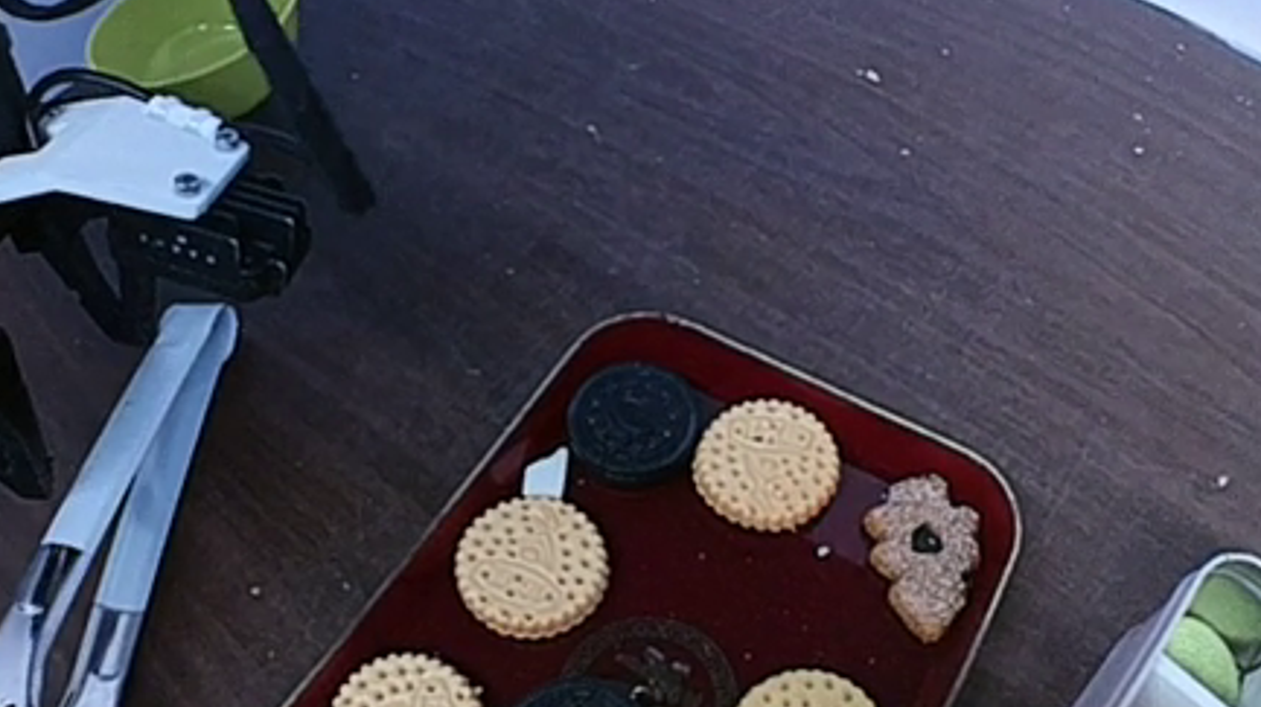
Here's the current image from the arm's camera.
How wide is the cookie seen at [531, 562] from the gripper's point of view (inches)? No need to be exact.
2

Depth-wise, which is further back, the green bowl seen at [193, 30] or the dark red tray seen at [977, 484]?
green bowl

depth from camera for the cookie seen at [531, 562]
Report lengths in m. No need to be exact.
0.30

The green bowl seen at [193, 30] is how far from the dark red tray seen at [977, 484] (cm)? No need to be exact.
44

